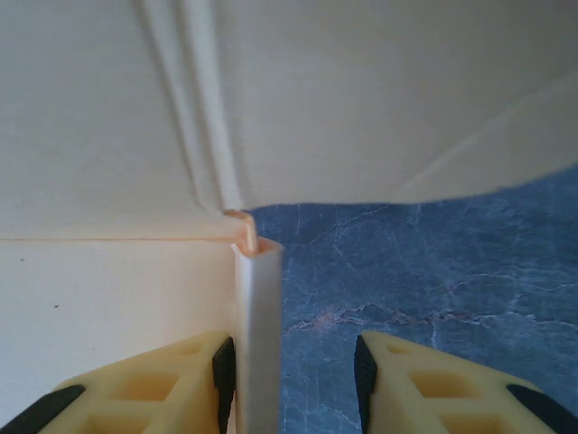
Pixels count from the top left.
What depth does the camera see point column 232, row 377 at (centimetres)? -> about 9.0 cm
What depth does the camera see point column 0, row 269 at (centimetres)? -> about 10.8 cm
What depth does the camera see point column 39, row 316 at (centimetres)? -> about 10.9 cm
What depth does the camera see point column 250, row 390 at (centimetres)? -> about 8.3 cm
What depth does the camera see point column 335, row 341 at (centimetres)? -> about 19.7 cm
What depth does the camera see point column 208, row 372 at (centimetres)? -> about 7.1 cm
